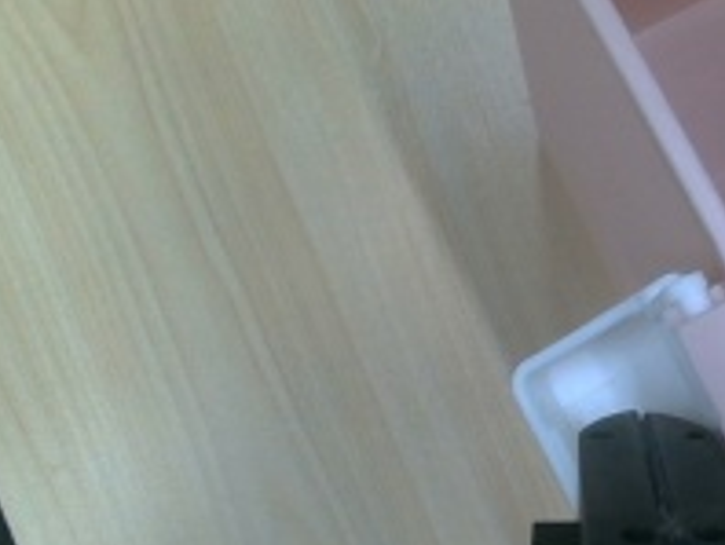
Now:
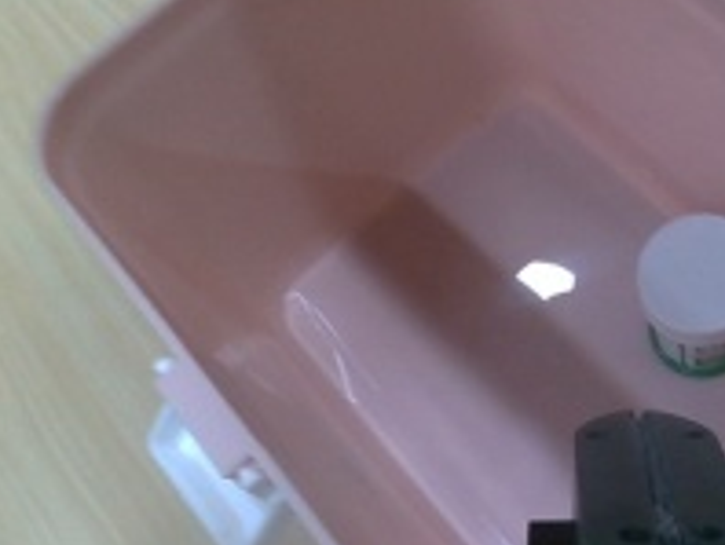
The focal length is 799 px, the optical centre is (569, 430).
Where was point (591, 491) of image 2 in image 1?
on the gripper
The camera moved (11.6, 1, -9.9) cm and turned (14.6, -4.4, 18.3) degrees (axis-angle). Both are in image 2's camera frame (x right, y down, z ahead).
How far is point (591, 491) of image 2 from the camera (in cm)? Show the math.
Match in image 1: it moves with the camera, so can't triangulate
Depth by eye ≈ 9.3 cm
